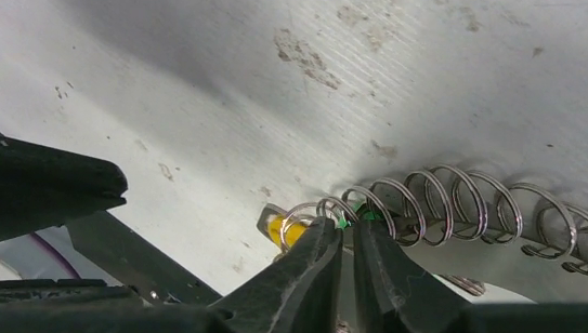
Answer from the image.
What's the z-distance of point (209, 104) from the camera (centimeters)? 17.2
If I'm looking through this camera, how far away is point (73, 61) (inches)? 8.1
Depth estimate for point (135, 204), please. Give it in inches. 11.3
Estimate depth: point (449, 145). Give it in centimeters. 12.1
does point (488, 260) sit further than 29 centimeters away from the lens no
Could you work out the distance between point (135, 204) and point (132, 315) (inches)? 10.4
